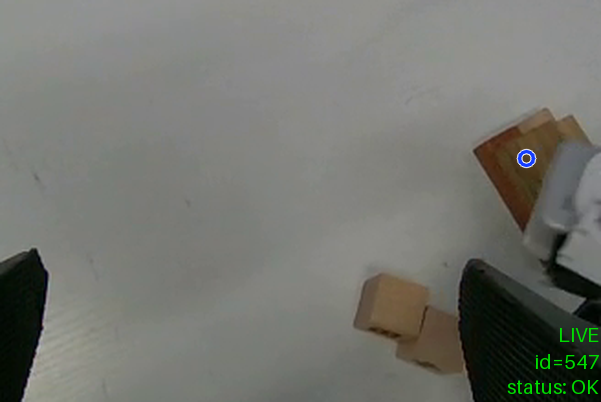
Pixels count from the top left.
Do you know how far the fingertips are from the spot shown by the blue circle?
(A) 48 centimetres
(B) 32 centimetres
B

